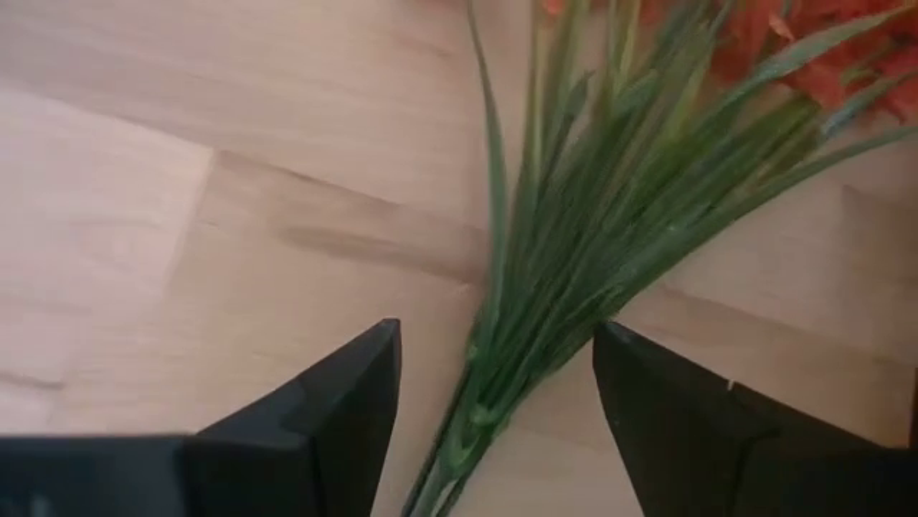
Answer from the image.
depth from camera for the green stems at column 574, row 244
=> approx. 11.8 cm
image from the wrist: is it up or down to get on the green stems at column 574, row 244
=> up
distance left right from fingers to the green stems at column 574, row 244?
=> right 1.9 cm
